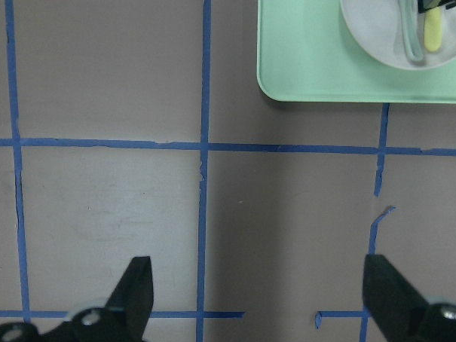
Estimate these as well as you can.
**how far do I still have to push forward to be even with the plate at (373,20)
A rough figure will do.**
13 in.

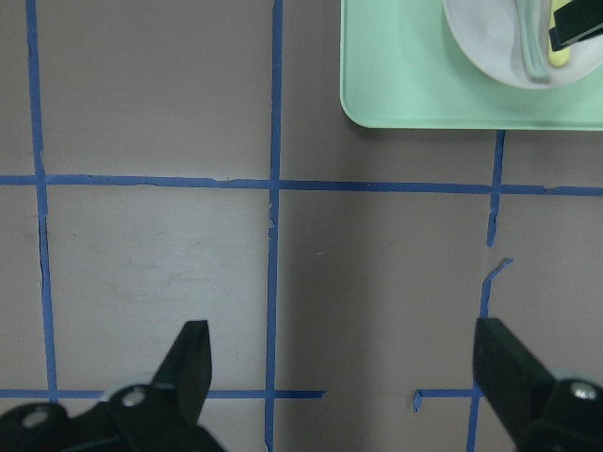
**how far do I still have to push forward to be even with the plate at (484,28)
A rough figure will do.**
13 in.

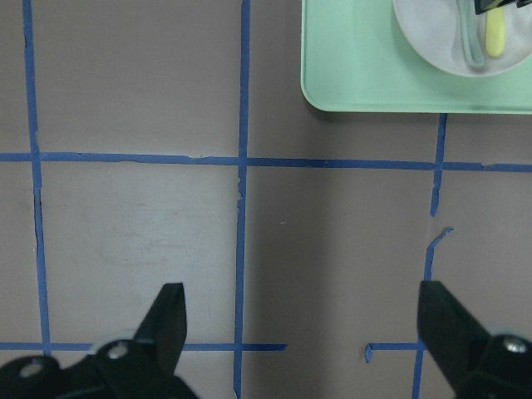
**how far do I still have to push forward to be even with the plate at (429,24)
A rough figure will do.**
13 in.

